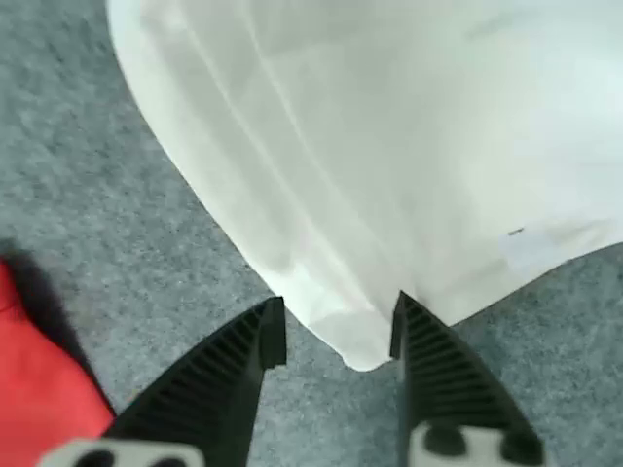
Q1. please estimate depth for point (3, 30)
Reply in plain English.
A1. That's 135 millimetres.

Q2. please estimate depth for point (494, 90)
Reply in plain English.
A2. That's 143 millimetres.

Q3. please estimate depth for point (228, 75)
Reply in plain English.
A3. That's 141 millimetres.

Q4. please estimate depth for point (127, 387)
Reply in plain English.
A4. That's 190 millimetres.

